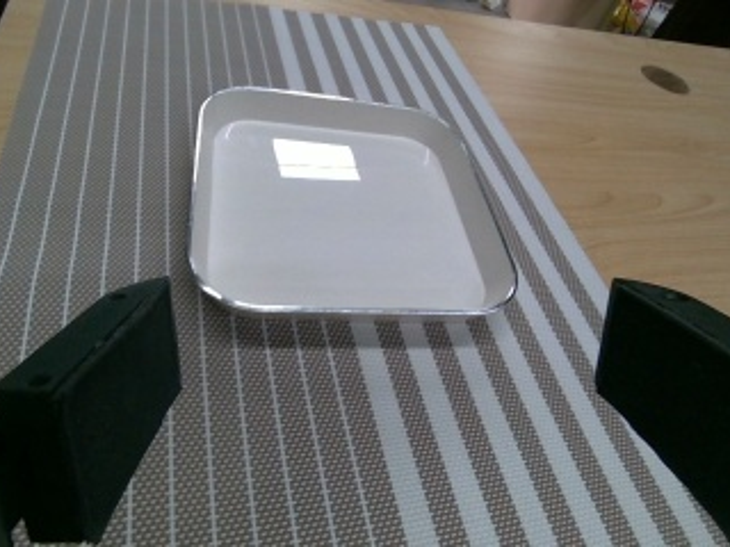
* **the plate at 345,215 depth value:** 25.7 centimeters
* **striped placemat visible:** 1
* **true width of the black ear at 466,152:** not in view
